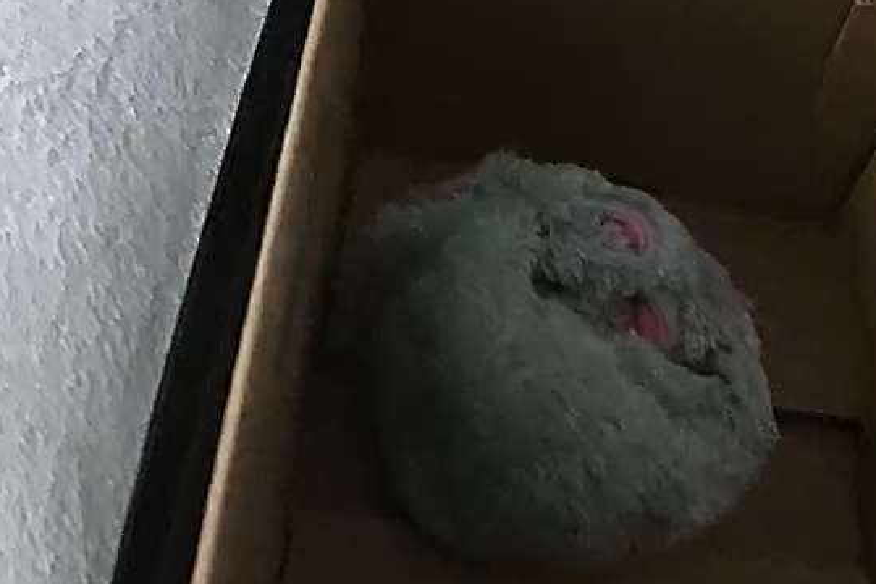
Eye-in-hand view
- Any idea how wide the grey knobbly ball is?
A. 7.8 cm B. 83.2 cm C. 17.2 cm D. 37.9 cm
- A.
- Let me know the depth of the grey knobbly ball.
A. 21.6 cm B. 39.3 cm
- A.
